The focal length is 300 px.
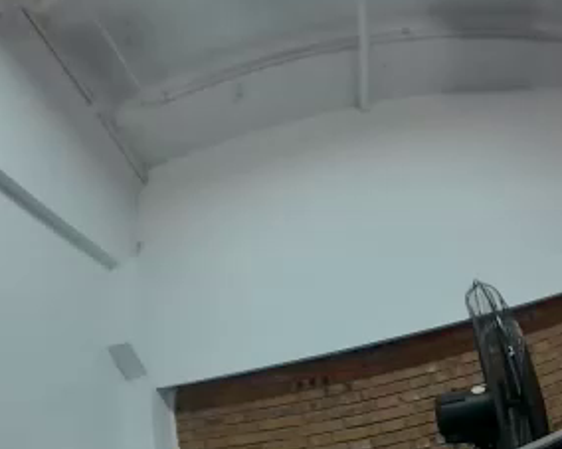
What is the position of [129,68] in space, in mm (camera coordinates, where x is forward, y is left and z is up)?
(1929, 989, 1133)

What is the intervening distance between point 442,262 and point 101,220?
1.89 m

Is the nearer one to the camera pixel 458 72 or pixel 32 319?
pixel 32 319

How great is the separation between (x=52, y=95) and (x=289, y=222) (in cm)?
154.0

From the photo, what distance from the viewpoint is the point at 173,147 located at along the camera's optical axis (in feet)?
7.57

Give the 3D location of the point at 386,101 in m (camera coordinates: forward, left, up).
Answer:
(2.342, -0.809, 0.973)

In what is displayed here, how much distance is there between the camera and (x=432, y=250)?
1555 mm

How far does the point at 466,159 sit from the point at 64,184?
2358 millimetres

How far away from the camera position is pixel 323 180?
194.2cm

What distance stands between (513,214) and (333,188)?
109.8 cm

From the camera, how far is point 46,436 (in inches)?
28.03

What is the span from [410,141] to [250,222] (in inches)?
48.11

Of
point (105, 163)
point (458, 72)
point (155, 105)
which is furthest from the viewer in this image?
point (458, 72)

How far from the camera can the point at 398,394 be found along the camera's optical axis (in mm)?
1269

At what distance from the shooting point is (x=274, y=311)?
4.861 feet

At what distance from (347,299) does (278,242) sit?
0.52m

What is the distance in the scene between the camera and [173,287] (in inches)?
65.49

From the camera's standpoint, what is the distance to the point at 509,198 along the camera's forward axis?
168.6cm

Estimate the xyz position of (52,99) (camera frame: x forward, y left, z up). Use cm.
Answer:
(142.3, 121.0, 77.5)

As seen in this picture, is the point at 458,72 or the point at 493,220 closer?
the point at 493,220

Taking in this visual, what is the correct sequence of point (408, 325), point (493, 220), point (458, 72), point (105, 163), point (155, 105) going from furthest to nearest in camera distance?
point (458, 72)
point (155, 105)
point (105, 163)
point (493, 220)
point (408, 325)

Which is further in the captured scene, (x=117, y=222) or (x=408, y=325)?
(x=117, y=222)

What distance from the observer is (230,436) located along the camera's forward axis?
4.125 feet
